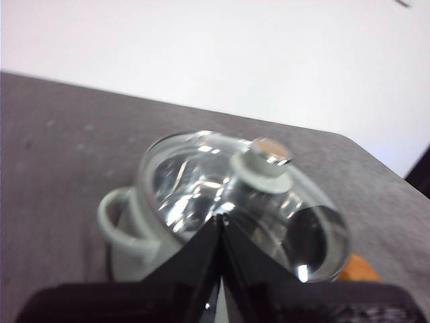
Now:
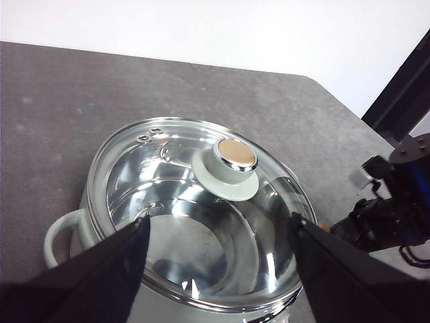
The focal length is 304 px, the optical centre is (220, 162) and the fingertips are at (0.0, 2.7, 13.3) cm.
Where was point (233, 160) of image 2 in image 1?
[271, 154]
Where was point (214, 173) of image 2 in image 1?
[253, 167]
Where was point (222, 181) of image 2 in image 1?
[259, 176]
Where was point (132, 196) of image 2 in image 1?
[173, 204]
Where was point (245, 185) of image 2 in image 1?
[278, 181]
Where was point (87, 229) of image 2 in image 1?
[138, 211]
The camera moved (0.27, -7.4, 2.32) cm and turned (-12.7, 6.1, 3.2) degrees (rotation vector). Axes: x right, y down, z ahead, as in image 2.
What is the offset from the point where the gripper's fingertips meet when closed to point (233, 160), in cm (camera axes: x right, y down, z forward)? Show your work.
Same point in image 1: (271, 154)
Lens distortion: small
Without the rotation = (271, 154) rotated by (12.7, -6.1, -3.2) degrees = (237, 84)
Shift in y = 84 - 160 = -76 px
Pixels from centre = 84 - 162 = -78 px
Depth = (focal length * move down - pixels from centre * move ahead) / shift = (304 * (-7.4) - (-78) * 2.32) / (-76) = (-2249.6 - (-180.96)) / (-76) = -2068.64 / (-76) = 27.2 cm
Right of the camera = (x - centre x) * depth / focal length = (233 - 220) * 27.2 / 304 = 1.2 cm
Down from the camera = (y - centre y) * depth / focal length = (160 - 162) * 27.2 / 304 = -0.2 cm
From the fingertips = (right, down, depth) - fingertips = (1.2, -0.2, 27.2) - (0.0, 2.7, 13.3) = (1.2, -2.9, 13.9) cm
Is that point where the fingertips would close? no
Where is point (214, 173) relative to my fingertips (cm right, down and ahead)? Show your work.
Same point in image 1: (253, 167)
Lens distortion: small
Without the rotation = (253, 167) rotated by (12.7, -6.1, -3.2) degrees = (219, 98)
Shift in y = 98 - 173 = -75 px
Pixels from centre = 98 - 162 = -64 px
Depth = (focal length * move down - pixels from centre * move ahead) / shift = (304 * (-7.4) - (-64) * 2.32) / (-75) = (-2249.6 - (-148.48)) / (-75) = -2101.12 / (-75) = 28.0 cm
Right of the camera = (x - centre x) * depth / focal length = (214 - 220) * 28.0 / 304 = -0.6 cm
Down from the camera = (y - centre y) * depth / focal length = (173 - 162) * 28.0 / 304 = 1.0 cm
From the fingertips = (right, down, depth) - fingertips = (-0.6, 1.0, 28.0) - (0.0, 2.7, 13.3) = (-0.6, -1.7, 14.7) cm
Is that point where the fingertips would close? no
